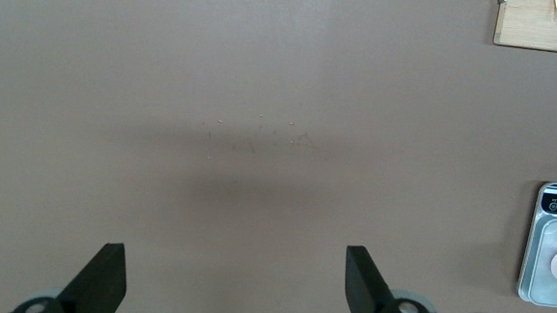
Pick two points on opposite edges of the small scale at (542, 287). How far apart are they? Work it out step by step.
Actual span: about 18.8 cm
Edges: (542, 187), (542, 305)
Span in pixels = 305 - 187 = 118 px
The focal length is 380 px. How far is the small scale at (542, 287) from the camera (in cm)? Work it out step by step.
Distance from the camera = focal length * actual span / span in pixels = 380 * 18.8 / 118 = 60.5 cm
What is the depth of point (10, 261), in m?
0.62
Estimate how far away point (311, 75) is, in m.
0.57
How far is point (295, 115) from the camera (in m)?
0.58
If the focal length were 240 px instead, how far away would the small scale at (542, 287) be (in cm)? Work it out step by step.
Distance from the camera = focal length * actual span / span in pixels = 240 * 18.8 / 118 = 38.2 cm
